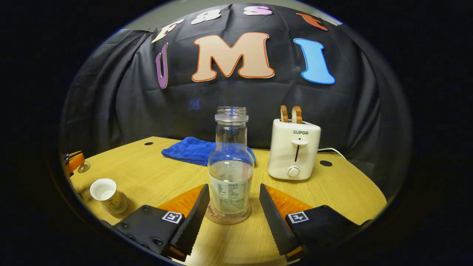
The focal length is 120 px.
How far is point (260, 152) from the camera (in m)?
0.53
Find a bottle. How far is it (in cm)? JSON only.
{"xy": [230, 173], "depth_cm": 12.9}
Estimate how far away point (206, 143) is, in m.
0.57
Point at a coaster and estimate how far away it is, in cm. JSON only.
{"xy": [223, 220], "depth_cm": 15.7}
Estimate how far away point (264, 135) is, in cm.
52.2
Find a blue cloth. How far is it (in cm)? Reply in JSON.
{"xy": [192, 151], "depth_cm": 43.3}
